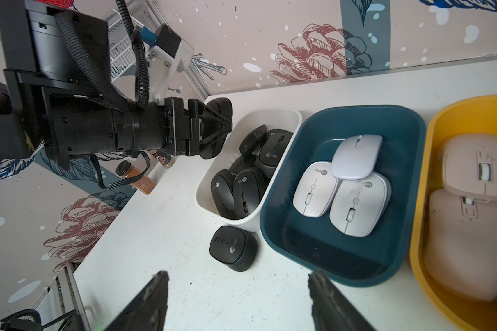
> Please tell me the depth of the blue bin as seen from the camera. Answer in mm.
247
> How far is the white mice located at (361, 198) away from the black mouse located at (222, 181), in mm?
231
> Roughly how long would you say the white mice located at (361, 198) is, in mm?
90
